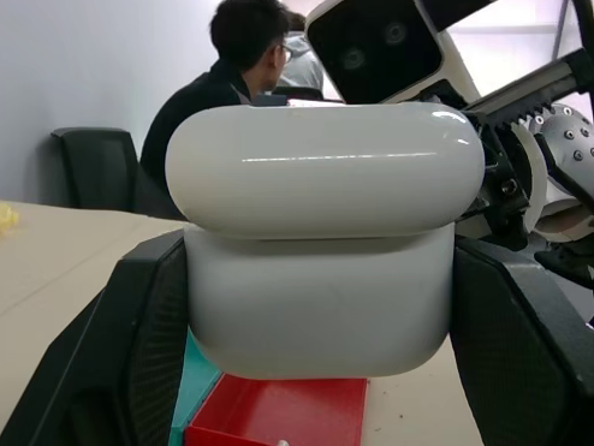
Say whether the surface at x=413, y=176 is located less than 4.5 centimetres from the camera that shot this. Yes or no? no
camera to the surface at x=362, y=436 distance pls
A rough figure will do. Write numbers in words. thirty-one centimetres
how far is the surface at x=409, y=39 from the surface at x=403, y=233 in real life
A rough figure will do. Write numbers in words. eleven centimetres
Can you tell how far the surface at x=554, y=244 is from the camera? A rough figure will do. Write numbers in words. twenty-seven centimetres
Estimate how far from the lens the surface at x=409, y=39 is. A rough figure will do. Write numbers in words. seventeen centimetres
For this image, determine the depth of the surface at x=403, y=233. A rough figure will do. Write numbers in words. eight centimetres
Going by depth from the camera, is the surface at x=510, y=231 the nearer one relative to the surface at x=580, y=164? Yes or no? yes
How much is the distance from the surface at x=510, y=231 to the surface at x=413, y=176? A rough figure will do. Write numbers in words. ten centimetres
